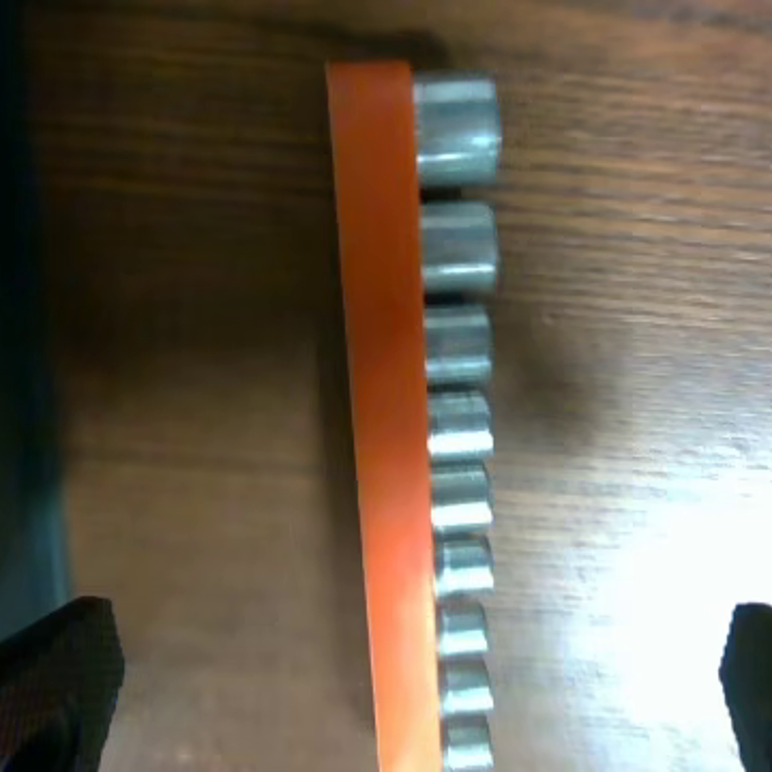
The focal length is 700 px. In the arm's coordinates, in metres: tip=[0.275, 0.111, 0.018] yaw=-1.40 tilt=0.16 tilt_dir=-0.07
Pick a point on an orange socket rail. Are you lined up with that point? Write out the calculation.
Orange socket rail: at (367, 84)
Where the gripper would land: (416, 580)
Error right in the image ~ -0.007 m
Error up in the image ~ 0.072 m
Image right, in the arm's axes = (cos(yaw), sin(yaw)) = (cos(-1.40), sin(-1.40)) = (0.170, -0.985)
Image up, in the arm's axes = (-sin(yaw), cos(yaw)) = (0.985, 0.170)
Move = error right * image right + error up * image up = -0.007 * (0.170, -0.985) + 0.072 * (0.985, 0.170) = (0.070, 0.019) m
New position = tip + move = (0.275, 0.111) + (0.070, 0.019) = (0.345, 0.130) m
Length of the move = sqrt(0.070**2 + 0.019**2) = 0.073 m
Lined up (within 0.02 m)? 0.073 >= 0.02, so no
